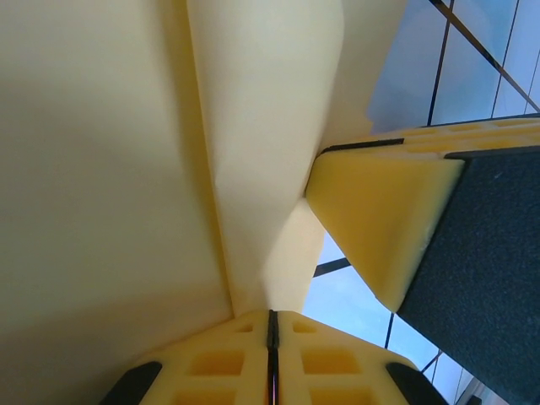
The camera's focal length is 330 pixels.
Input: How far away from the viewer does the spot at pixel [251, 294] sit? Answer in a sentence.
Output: The depth is 3.4 inches.
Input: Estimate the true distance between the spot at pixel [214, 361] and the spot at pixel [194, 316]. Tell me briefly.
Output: Estimated: 0.5 inches.
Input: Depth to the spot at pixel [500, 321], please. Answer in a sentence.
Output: It's about 2.4 inches away.
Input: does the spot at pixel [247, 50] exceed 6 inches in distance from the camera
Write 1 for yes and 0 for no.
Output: 0
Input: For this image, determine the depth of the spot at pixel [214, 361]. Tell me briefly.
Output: Maybe 2.8 inches.
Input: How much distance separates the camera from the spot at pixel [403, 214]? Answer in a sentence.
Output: The spot at pixel [403, 214] sits about 2.7 inches away.
